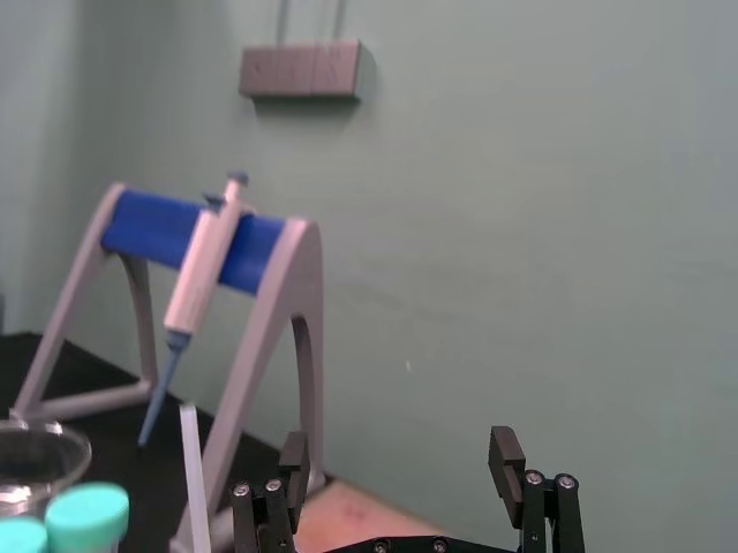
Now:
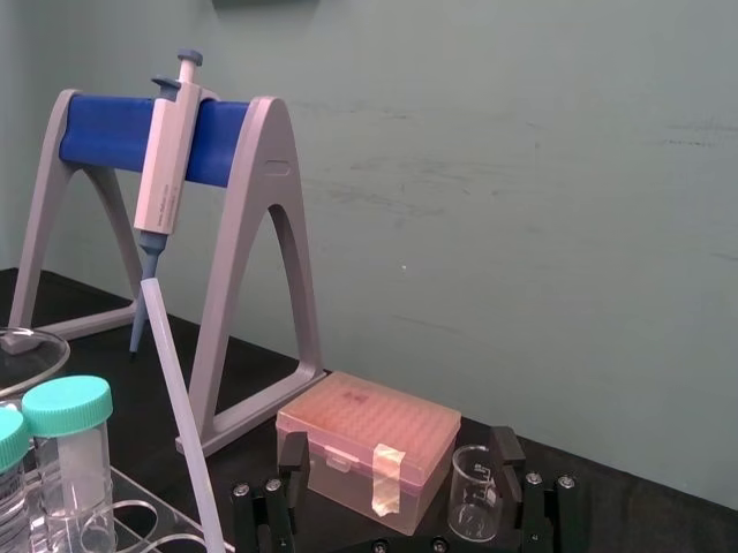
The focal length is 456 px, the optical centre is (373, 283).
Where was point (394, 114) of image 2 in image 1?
[412, 221]
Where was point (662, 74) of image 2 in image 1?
[662, 213]
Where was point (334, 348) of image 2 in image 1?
[333, 440]
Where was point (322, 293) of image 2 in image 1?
[326, 382]
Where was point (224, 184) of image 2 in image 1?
[253, 291]
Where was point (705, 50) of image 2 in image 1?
[700, 197]
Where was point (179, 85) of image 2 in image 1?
[224, 201]
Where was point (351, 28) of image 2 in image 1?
[378, 142]
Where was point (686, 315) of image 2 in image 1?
[690, 445]
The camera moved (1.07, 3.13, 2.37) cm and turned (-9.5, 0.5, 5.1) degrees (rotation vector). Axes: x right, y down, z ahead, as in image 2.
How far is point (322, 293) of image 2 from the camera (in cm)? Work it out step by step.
Match in image 1: (326, 382)
Lens distortion: small
Corrected for the turn = (326, 382) rotated by (9.5, -0.5, -5.1) degrees = (329, 309)
Parallax in y = 309 - 293 = 16 px
Pixels from centre = 309 - 283 = 26 px
Depth = (focal length * move down - pixels from centre * move ahead) / parallax = (456 * 3.13 - 26 * 2.37) / 16 = (1427.28 - 61.62) / 16 = 1365.66 / 16 = 85.4 cm
